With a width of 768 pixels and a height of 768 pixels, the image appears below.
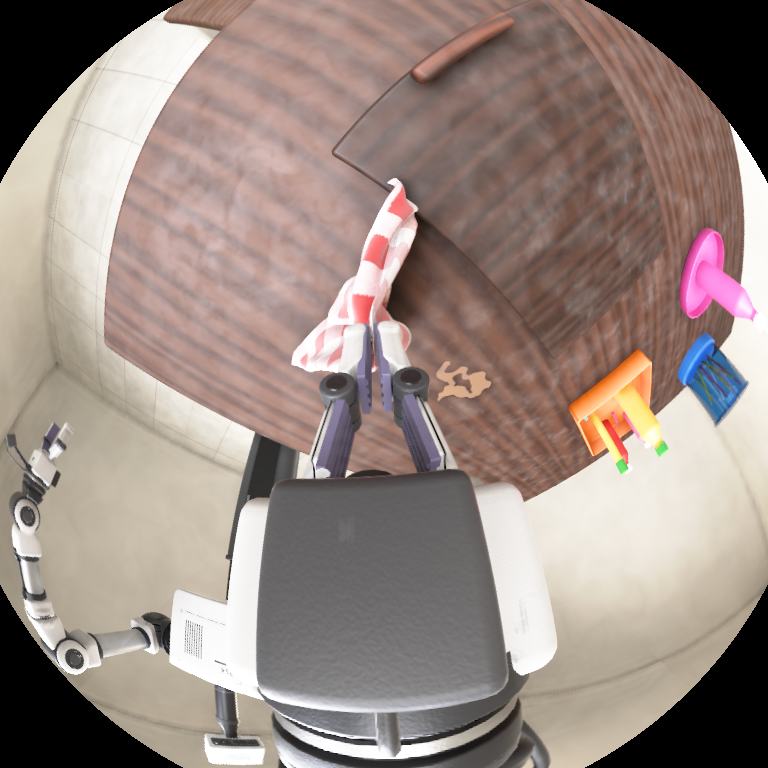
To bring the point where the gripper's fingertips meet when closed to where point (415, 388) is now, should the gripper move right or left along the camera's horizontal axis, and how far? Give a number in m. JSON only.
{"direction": "right", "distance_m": 0.017}

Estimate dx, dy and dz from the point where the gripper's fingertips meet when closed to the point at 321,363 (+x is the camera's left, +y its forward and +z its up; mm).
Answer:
(52, 98, 4)

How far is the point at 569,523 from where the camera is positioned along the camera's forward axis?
5.497 ft

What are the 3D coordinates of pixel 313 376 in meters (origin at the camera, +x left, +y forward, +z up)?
(0.103, 0.371, 0.011)

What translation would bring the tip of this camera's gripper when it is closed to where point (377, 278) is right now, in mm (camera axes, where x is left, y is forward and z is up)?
(-1, 30, 56)

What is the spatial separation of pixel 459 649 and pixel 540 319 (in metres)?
0.366

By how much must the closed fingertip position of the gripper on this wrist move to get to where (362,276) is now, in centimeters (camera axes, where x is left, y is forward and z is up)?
(0.9, 2.4, 5.5)

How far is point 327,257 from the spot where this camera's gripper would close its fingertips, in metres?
0.181

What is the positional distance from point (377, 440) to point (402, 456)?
0.273 ft

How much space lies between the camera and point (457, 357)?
1.195ft

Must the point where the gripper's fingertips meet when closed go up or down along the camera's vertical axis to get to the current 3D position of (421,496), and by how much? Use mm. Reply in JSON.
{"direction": "down", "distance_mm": 30}

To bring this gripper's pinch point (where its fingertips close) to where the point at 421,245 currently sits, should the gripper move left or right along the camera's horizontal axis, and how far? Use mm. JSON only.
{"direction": "right", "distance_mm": 46}

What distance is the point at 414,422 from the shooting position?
0.088 meters

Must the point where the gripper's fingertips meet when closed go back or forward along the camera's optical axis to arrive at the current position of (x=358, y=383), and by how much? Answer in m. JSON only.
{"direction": "back", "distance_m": 0.027}

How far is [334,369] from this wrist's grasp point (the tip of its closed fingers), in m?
0.079

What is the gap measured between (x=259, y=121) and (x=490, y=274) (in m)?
0.294

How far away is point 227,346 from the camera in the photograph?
32.1cm

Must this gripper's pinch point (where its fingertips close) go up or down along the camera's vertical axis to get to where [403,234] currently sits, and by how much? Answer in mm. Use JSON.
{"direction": "up", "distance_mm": 103}

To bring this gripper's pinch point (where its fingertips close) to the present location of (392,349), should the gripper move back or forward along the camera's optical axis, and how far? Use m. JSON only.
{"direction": "back", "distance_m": 0.019}

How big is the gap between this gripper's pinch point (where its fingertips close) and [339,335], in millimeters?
131
